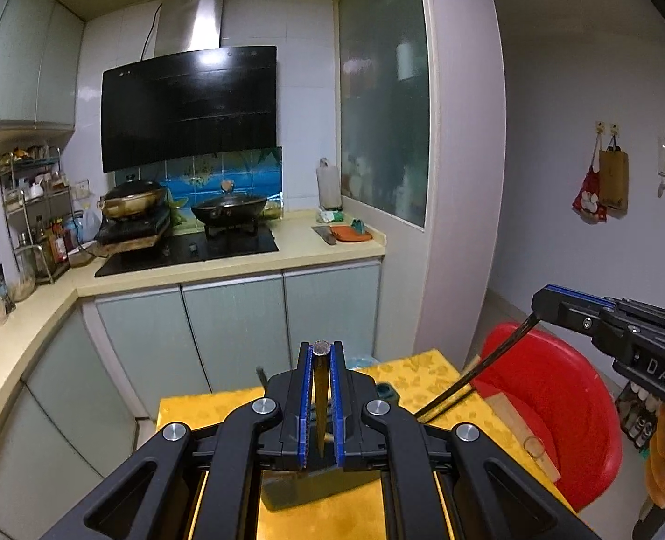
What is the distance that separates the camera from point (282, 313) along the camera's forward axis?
3.402 feet

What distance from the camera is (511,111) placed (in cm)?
158.5

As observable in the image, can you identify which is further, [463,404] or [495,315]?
[495,315]

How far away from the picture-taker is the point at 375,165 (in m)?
1.087

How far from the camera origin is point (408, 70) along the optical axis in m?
0.732

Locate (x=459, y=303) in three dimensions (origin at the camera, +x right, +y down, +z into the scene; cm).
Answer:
(45.5, 11.5, 94.7)

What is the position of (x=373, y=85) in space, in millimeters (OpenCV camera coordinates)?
(169, -736, 961)

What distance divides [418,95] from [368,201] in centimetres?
54.1

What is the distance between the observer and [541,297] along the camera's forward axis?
13.0 cm

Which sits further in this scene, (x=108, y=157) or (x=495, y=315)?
(x=495, y=315)

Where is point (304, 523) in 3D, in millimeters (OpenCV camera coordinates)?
(-36, 362, 287)

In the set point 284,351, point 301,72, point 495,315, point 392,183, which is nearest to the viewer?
point 392,183

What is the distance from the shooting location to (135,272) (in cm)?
83.8

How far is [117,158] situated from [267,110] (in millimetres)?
724

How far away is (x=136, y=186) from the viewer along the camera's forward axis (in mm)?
897

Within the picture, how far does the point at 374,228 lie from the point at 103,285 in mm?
1054

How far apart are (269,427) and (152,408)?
53.35 inches

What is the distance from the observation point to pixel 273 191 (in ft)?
4.585

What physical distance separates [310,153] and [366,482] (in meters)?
1.398

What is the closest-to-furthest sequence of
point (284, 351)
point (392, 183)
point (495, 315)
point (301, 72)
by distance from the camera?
point (392, 183)
point (284, 351)
point (301, 72)
point (495, 315)

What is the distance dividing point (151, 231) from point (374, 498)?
1043mm

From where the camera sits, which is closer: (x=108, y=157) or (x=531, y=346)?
(x=531, y=346)

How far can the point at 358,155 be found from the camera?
122.4cm
